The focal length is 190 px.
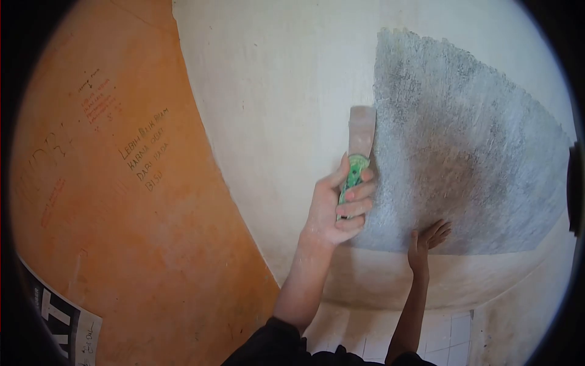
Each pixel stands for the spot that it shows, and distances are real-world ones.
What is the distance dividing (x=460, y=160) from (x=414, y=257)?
26.6 cm

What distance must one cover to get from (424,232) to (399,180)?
7.72 inches

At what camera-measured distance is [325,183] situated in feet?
0.834

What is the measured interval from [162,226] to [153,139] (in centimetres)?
15.9

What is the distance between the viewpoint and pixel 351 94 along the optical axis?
9.71 inches

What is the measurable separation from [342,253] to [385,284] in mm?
365

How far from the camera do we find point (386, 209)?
0.389 meters

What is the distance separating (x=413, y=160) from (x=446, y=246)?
1.223 ft

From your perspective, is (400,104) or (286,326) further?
(286,326)

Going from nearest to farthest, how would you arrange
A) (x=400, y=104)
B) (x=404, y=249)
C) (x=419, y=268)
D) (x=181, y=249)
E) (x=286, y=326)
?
(x=400, y=104)
(x=286, y=326)
(x=181, y=249)
(x=419, y=268)
(x=404, y=249)

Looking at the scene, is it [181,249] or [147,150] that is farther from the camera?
[181,249]

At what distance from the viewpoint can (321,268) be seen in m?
0.276

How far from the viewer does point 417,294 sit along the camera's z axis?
34.1 centimetres

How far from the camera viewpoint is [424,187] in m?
0.317

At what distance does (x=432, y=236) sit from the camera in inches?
15.05

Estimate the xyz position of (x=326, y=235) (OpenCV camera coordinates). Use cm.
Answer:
(4.3, 6.5, 25.7)

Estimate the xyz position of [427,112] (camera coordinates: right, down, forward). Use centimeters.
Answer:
(20.3, -11.9, 22.1)

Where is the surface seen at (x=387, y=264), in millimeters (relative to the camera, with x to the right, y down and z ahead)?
(328, 269, 573)

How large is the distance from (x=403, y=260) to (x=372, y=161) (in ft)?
1.423

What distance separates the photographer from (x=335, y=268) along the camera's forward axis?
69.0 cm

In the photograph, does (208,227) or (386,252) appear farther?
(386,252)

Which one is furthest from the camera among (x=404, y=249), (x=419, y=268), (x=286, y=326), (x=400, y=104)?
(x=404, y=249)

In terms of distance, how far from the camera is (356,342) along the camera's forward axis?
3.488ft
